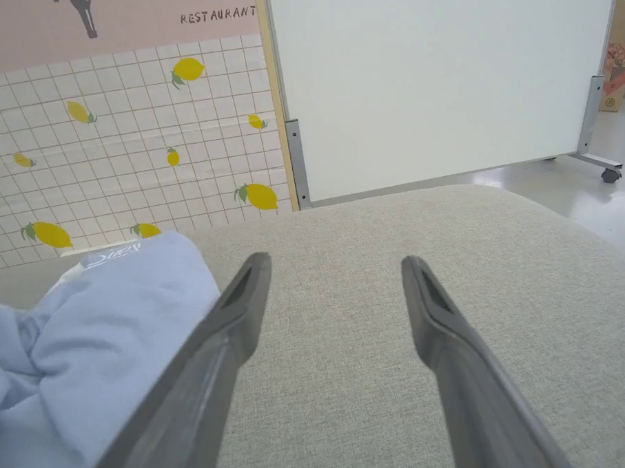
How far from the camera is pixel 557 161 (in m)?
1.52

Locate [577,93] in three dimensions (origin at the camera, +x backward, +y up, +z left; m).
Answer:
(-1.224, 0.533, -1.003)

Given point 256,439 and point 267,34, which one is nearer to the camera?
point 256,439

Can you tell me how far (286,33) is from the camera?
983mm

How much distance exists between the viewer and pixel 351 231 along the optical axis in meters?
0.42

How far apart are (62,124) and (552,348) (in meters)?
1.05

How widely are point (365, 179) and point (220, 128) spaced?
0.56m

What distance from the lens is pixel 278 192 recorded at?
1010 mm

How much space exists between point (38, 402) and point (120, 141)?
2.680 ft

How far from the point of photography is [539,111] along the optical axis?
1235 mm

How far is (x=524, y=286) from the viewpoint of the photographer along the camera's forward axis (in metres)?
0.30

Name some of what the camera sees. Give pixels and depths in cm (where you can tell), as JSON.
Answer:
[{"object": "white wheeled board", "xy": [434, 82], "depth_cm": 112.3}, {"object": "garment", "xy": [54, 343]}]

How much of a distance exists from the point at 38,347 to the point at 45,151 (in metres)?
0.85

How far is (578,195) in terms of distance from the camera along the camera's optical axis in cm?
123.5

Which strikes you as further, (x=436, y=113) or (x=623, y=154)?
(x=623, y=154)

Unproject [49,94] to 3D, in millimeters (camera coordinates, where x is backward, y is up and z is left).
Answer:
(-806, 332, 625)

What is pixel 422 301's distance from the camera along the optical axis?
0.09 m

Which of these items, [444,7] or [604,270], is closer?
[604,270]
